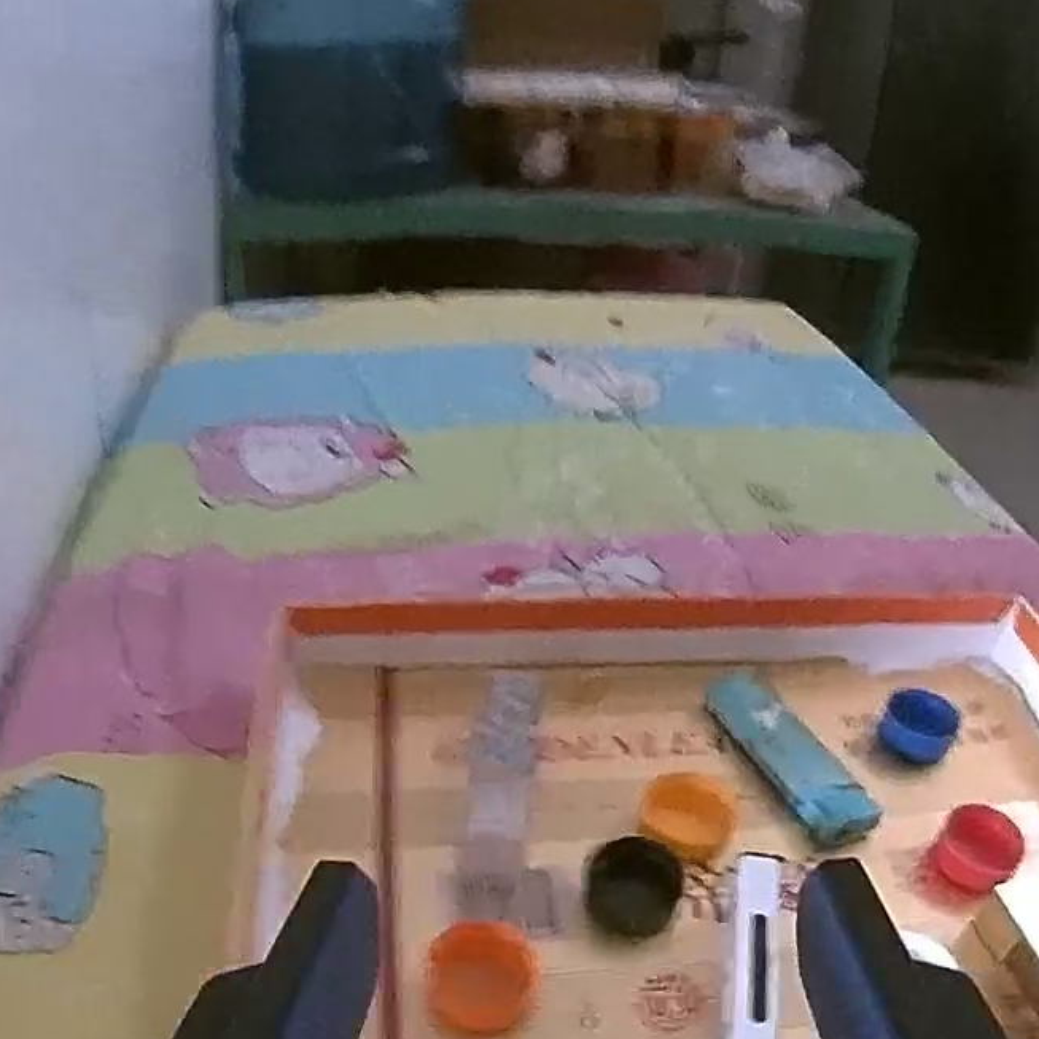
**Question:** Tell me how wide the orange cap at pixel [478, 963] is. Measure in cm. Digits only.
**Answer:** 3.0

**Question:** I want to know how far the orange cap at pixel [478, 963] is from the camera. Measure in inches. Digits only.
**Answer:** 10.0

